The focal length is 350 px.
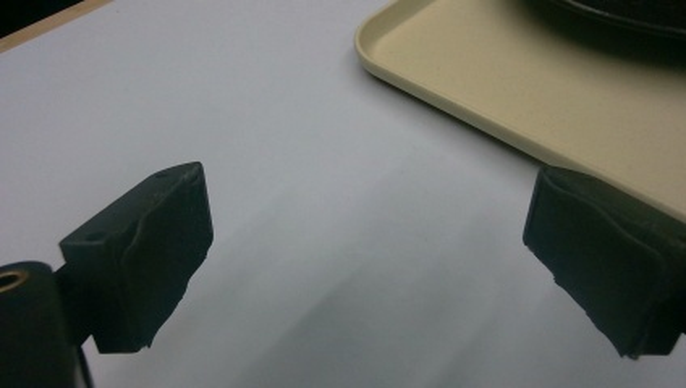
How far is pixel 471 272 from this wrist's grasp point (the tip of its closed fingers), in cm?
4.2

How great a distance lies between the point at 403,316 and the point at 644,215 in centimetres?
7.3

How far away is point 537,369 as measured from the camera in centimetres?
10.4

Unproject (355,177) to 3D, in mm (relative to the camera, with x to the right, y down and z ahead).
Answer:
(6, -7, 154)

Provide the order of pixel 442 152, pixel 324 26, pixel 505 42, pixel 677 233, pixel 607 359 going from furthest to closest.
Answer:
pixel 324 26 → pixel 505 42 → pixel 442 152 → pixel 607 359 → pixel 677 233

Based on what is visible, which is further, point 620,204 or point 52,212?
point 52,212

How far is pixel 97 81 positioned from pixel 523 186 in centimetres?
26.0

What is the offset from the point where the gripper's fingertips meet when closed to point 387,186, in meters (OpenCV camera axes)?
(0.009, -0.009, 0.036)

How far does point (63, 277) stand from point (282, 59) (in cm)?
18.2

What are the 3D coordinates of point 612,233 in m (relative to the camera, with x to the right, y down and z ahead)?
(0.052, 0.008, 0.067)

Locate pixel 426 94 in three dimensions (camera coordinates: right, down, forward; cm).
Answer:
(4.0, -4.7, 16.6)

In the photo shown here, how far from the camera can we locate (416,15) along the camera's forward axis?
215 mm

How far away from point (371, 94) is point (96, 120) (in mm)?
161

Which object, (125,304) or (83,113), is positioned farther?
(83,113)

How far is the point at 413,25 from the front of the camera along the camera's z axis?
0.210 m

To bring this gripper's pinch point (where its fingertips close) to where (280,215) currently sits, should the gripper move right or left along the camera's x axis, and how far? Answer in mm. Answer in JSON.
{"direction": "left", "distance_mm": 36}

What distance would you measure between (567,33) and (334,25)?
0.445 feet

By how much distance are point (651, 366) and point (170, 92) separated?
0.811ft

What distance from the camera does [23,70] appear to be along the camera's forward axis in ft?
0.826

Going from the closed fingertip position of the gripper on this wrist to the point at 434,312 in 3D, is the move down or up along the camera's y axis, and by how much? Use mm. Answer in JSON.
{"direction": "down", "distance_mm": 33}

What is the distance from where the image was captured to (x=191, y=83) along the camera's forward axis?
21.3 cm

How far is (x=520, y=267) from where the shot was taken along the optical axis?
0.399ft

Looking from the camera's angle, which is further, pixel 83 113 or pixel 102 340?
pixel 83 113

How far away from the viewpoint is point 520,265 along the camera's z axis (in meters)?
0.122

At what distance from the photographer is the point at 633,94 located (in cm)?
15.7

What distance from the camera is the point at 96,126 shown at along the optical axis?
20.1cm

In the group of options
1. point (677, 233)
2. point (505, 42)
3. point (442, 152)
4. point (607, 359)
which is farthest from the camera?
point (505, 42)
